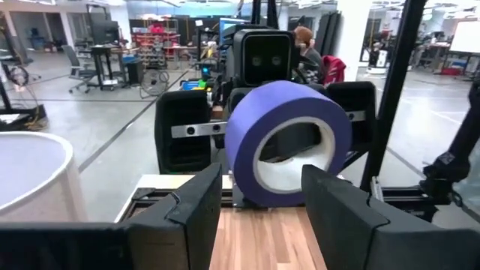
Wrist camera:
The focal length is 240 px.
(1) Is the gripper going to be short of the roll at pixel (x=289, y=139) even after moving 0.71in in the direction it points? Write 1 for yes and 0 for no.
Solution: 1
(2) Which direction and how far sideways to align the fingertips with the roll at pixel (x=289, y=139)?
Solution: right by 1.7cm
